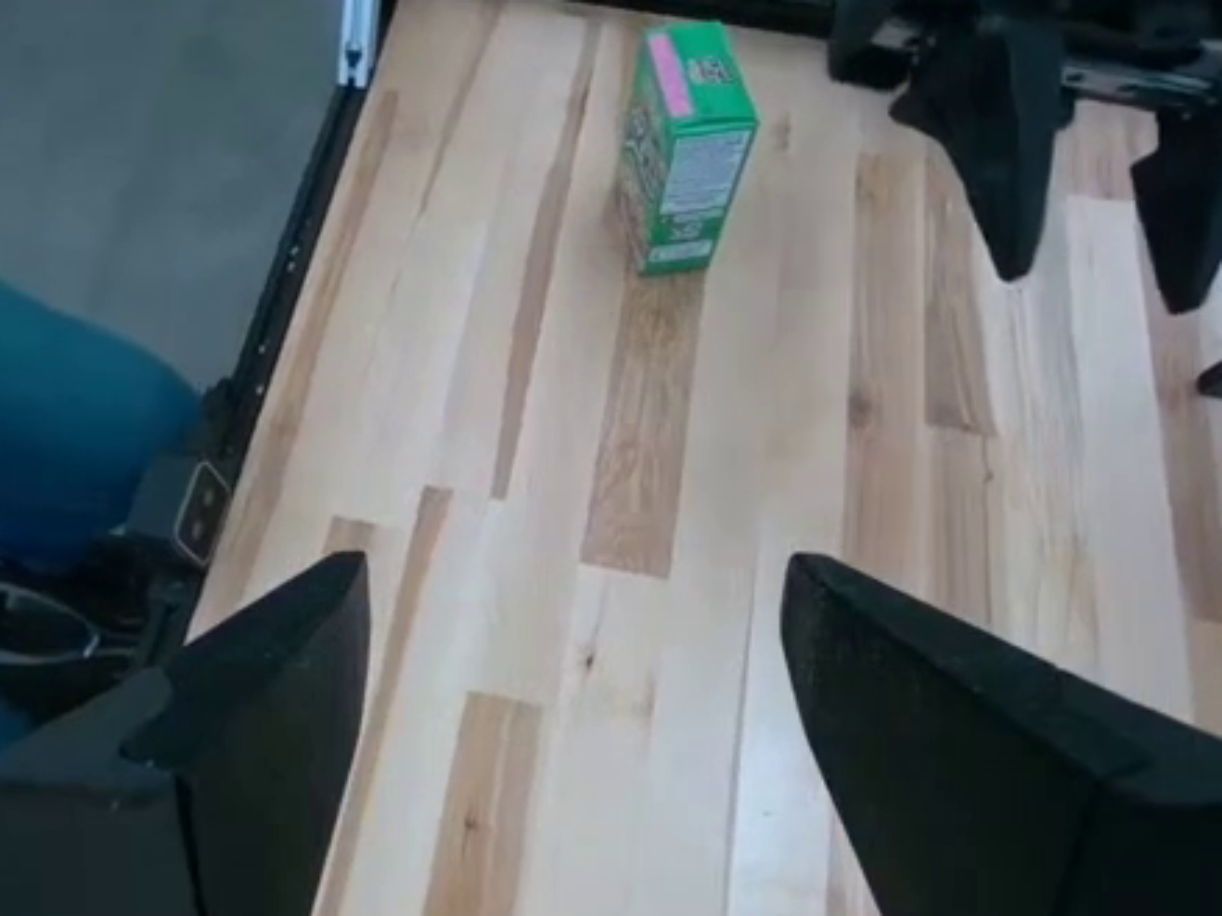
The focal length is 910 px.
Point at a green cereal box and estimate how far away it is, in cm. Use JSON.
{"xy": [688, 118], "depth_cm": 43.5}
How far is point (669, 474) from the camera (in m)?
0.49
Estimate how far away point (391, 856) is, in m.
0.41
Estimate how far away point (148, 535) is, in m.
0.41
